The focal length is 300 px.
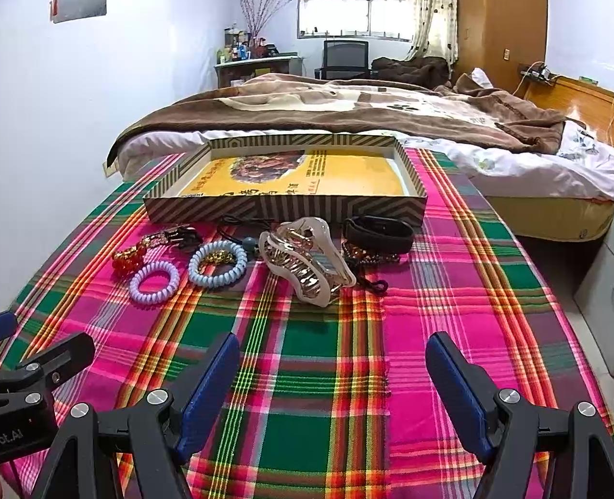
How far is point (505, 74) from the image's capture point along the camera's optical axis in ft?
5.029

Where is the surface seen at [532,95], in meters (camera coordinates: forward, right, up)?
(1.464, 1.602, 1.157)

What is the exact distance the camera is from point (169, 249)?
290 mm

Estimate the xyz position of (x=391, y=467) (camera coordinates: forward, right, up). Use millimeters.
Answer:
(122, 43, -116)

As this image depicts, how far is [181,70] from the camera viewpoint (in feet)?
6.117

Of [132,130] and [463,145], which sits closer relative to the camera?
[463,145]

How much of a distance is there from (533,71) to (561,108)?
391 millimetres

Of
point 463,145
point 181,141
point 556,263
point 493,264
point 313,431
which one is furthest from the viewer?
point 556,263

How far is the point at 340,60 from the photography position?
2.414 m

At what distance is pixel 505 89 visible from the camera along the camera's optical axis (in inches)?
62.39

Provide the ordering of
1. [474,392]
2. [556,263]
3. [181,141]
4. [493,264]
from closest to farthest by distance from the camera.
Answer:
[474,392], [493,264], [181,141], [556,263]

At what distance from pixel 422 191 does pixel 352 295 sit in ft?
0.488

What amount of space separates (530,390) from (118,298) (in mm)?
345

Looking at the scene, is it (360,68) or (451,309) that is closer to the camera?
(451,309)

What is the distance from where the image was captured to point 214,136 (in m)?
0.801

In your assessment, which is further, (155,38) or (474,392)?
(155,38)

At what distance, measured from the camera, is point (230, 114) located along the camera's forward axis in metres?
0.963

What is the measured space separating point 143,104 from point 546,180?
2.145 metres

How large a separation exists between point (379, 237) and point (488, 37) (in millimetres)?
2292

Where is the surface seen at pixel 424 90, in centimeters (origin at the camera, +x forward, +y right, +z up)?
(177.0, 80.7, 114.1)

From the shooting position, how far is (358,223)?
289 millimetres

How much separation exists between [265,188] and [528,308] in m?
0.327

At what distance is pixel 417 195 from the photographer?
1.054ft
